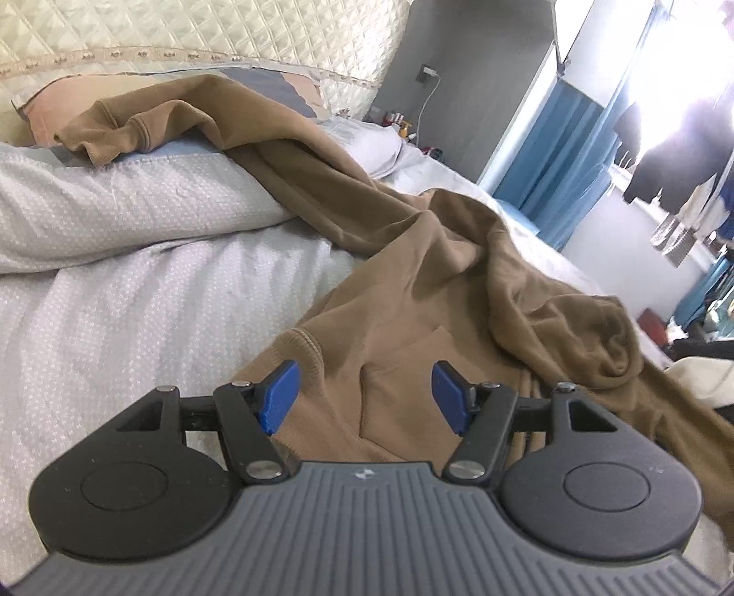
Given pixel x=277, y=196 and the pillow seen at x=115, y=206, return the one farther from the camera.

pixel x=277, y=196

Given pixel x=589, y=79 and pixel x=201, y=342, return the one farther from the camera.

pixel x=589, y=79

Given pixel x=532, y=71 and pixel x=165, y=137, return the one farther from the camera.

pixel x=532, y=71

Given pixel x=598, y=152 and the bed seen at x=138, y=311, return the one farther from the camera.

pixel x=598, y=152

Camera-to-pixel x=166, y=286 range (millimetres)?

roughly 275 mm

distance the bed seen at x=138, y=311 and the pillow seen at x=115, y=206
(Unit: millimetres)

roughly 98 mm

